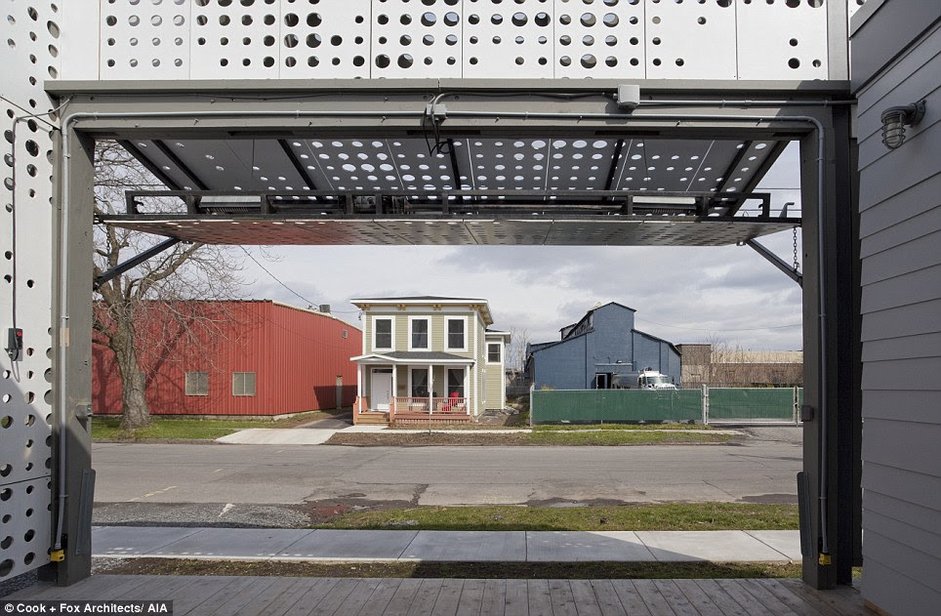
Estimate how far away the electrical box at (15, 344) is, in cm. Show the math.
Edges: (16, 327), (13, 360)
Actual size ~ 23.5 cm
Apparent size = sqrt((16 - 13)**2 + (360 - 327)**2) = 33 px
Focal length ~ 720 px
Distance = focal length * actual size / apparent size = 720 * 23.5 / 33 = 512.7 cm
